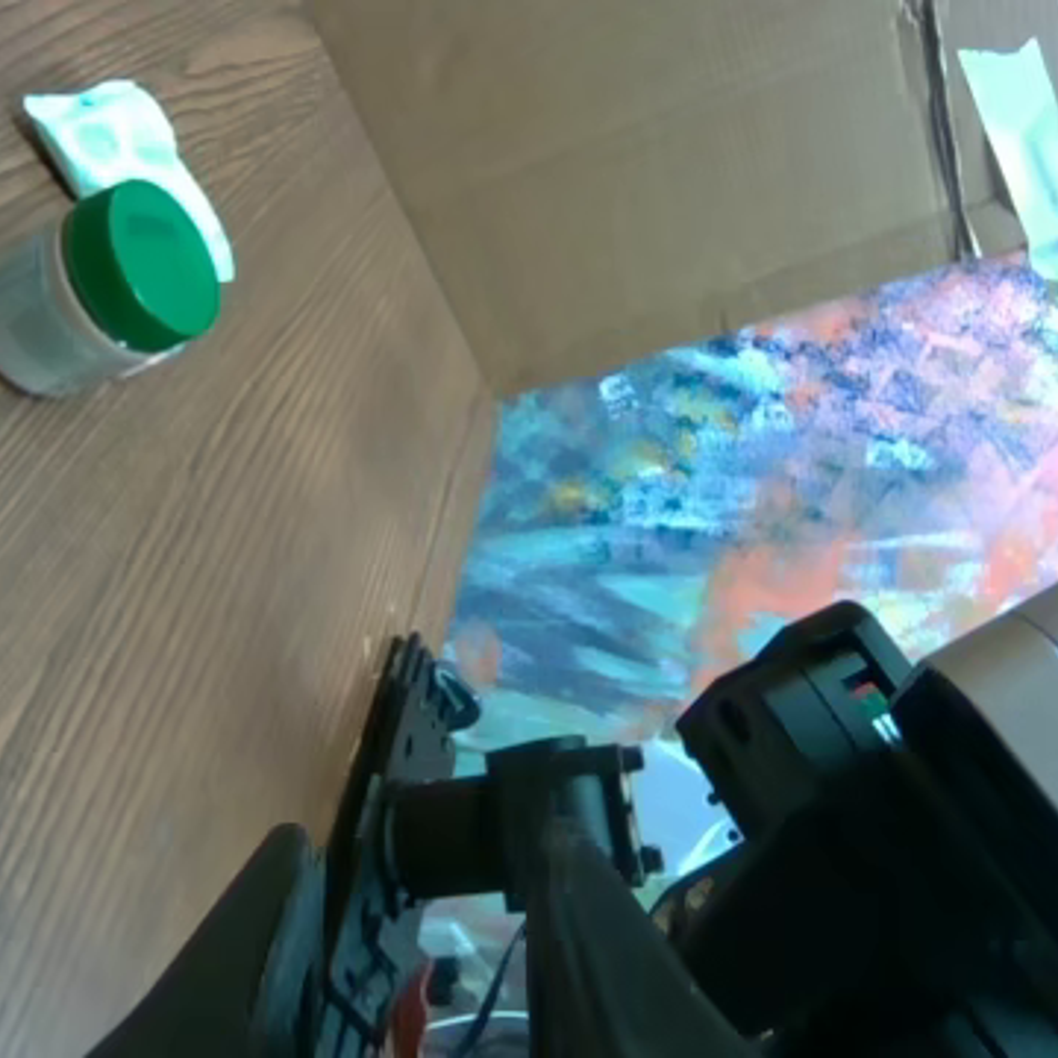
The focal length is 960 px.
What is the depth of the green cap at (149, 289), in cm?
34.9
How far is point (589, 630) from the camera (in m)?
1.131
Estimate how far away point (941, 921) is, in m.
0.130
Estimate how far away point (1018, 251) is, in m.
0.780
